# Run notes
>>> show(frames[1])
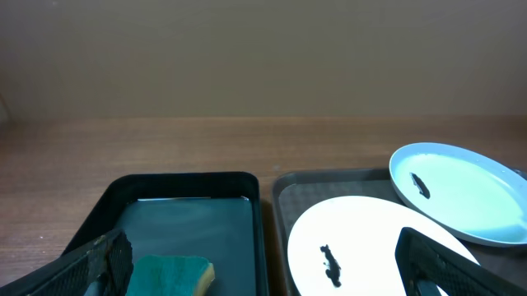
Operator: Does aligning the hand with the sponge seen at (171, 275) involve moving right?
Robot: No.
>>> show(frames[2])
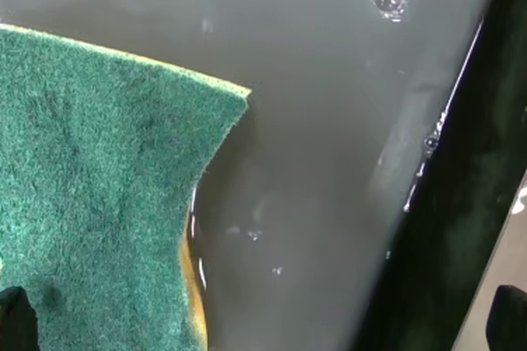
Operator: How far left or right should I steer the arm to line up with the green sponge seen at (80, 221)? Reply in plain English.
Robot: 41 mm left, roughly.
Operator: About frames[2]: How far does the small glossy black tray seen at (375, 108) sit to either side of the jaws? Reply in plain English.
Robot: 41 mm right, approximately.
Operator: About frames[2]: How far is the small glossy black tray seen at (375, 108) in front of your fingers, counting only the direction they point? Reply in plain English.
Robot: Roughly 82 mm ahead of the tips.
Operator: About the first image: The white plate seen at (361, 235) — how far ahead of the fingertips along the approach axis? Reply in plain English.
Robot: Roughly 165 mm.
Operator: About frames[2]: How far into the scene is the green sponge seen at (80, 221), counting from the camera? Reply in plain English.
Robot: It's about 106 mm away.
